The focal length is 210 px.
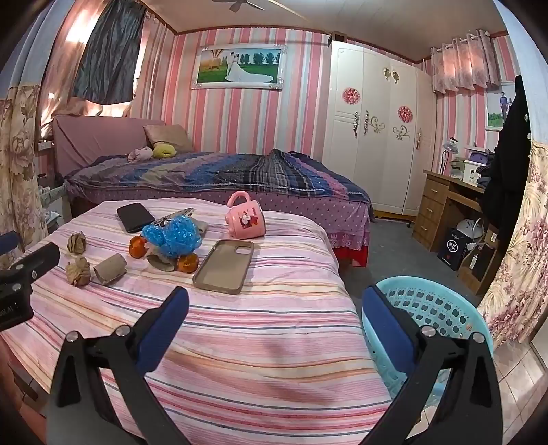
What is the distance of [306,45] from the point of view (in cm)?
220.2

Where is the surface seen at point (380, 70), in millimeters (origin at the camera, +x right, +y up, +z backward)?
(1288, 1891, -1819)

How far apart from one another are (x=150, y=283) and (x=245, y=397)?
0.712 feet

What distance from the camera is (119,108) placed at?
158.8 centimetres

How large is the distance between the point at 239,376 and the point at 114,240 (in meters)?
0.397

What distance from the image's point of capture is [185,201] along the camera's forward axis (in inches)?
22.33

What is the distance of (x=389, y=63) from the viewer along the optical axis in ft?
5.794

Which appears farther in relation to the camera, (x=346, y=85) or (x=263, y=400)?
(x=346, y=85)

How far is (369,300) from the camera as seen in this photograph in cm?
9.6

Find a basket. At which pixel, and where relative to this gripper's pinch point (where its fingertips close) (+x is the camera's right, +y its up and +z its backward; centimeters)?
[435,308], offset (31.6, -12.9, -17.2)

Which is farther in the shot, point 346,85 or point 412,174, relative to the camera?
point 412,174

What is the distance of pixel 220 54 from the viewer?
2.252m

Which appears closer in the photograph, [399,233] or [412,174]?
[399,233]

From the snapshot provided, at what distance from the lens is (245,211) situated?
0.426 meters

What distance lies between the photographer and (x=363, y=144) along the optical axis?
2164 millimetres

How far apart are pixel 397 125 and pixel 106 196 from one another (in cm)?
293.6

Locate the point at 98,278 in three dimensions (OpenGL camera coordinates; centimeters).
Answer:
(-28.8, -8.9, -24.8)

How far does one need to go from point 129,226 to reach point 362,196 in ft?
3.310
